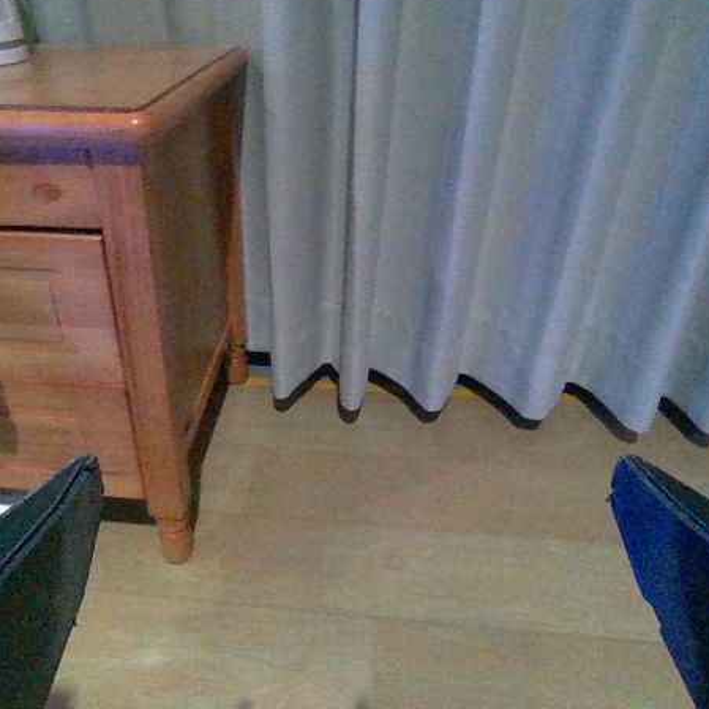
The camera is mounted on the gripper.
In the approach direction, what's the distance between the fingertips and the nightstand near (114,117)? 0.374 metres.
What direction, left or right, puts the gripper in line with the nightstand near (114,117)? Left.
